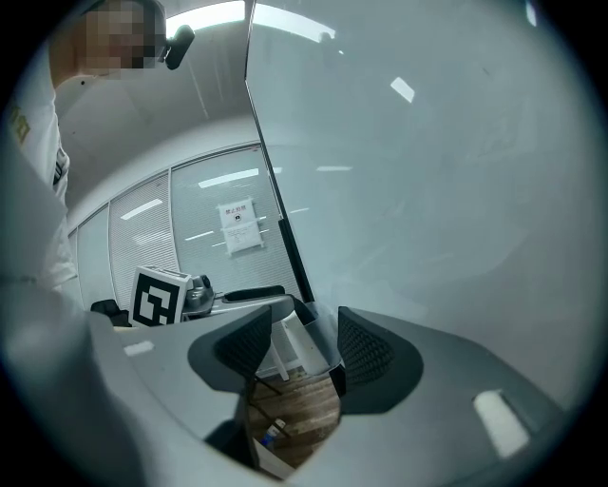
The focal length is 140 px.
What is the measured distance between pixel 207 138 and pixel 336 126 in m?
1.93

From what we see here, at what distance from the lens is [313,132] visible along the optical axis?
120 mm

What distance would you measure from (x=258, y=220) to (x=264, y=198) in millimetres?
222

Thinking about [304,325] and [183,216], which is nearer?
[304,325]

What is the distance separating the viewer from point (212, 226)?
1.18 m

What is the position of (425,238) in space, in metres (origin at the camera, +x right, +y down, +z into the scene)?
(0.064, -0.001, 0.063)

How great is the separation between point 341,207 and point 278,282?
1.22 metres

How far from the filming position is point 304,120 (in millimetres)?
126

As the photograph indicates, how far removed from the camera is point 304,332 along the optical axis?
17.4 centimetres

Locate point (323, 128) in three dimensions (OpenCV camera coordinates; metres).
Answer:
(0.017, -0.098, 0.107)

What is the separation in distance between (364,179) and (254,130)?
1.87 meters

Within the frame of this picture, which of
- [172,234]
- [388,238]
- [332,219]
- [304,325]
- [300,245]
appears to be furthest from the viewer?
[172,234]

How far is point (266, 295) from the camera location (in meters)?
0.23

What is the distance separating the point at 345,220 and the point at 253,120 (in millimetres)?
2008

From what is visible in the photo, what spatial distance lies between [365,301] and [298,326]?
10.0cm

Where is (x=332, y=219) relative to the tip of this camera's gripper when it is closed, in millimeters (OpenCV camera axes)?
(36, -75, 33)

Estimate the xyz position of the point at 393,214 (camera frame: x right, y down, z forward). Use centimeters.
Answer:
(5.4, -1.6, 7.8)

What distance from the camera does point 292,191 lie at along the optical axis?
0.21 m

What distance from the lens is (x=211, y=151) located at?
122.2 centimetres

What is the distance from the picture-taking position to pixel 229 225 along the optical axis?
3.940 ft

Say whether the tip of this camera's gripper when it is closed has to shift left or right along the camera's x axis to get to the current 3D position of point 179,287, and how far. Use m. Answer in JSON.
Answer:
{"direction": "left", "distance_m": 0.117}

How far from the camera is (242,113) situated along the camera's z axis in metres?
1.36

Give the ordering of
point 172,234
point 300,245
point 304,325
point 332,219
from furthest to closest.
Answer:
point 172,234 → point 300,245 → point 304,325 → point 332,219

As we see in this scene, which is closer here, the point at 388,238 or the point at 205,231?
the point at 388,238

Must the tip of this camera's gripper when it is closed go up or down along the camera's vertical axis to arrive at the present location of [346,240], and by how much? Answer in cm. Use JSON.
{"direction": "up", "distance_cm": 5.4}

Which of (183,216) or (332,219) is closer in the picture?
(332,219)

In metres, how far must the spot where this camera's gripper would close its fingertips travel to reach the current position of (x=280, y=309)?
0.06
